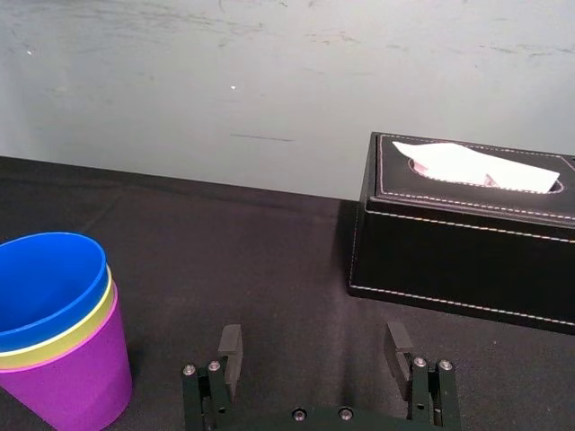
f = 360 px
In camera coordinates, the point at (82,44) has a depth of 64 cm.
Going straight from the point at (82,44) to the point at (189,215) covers 49 cm.
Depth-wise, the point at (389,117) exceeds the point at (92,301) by 45 cm.
